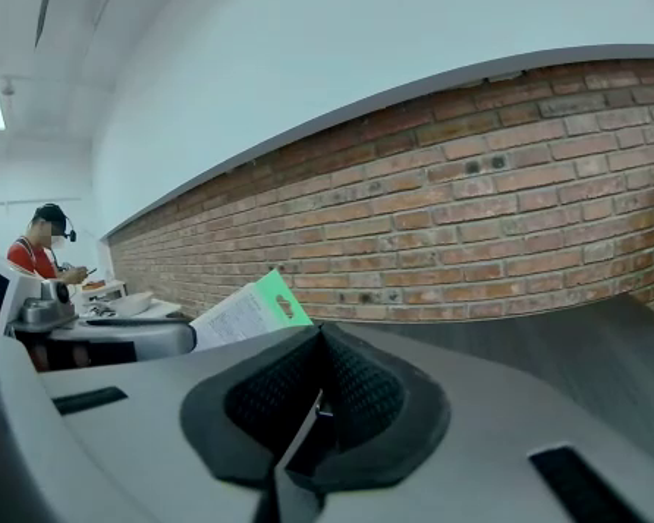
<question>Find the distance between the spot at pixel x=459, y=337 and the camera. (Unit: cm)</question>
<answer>56.3 cm</answer>
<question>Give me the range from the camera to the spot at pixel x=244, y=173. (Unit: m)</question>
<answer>0.883 m</answer>
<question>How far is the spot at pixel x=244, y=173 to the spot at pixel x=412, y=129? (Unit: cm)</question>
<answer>71.1 cm</answer>
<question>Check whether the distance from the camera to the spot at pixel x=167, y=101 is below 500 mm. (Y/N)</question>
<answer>N</answer>
